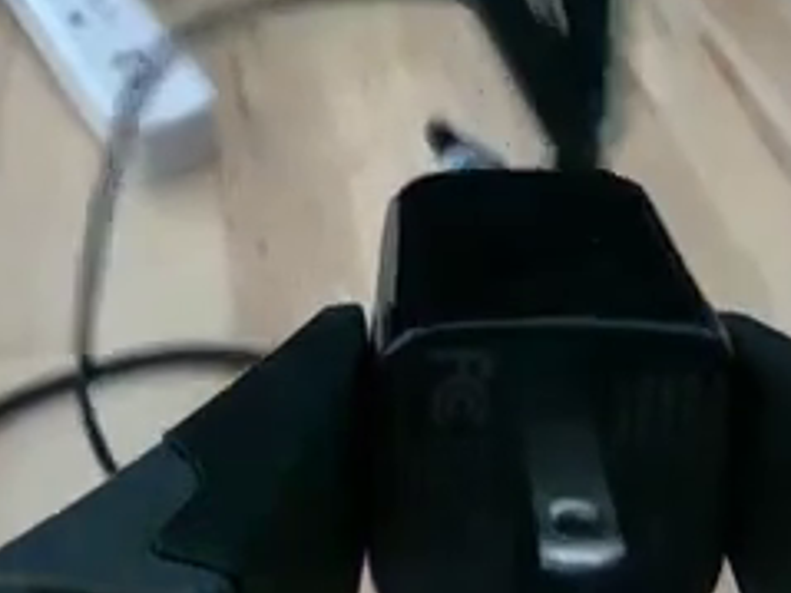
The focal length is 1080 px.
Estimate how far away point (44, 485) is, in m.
0.314
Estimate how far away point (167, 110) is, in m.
0.410
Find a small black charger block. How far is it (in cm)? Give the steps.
Pixel: (551, 442)
Edge pixels: (378, 434), (726, 444)
Span in the image = √((726 − 378)² + (444 − 434)²) = 348 px
Physical span ≈ 2.9 cm
Depth = focal length × physical span / span in the image = 1080 × 2.9 / 348 = 9.0 cm
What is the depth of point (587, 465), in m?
0.086
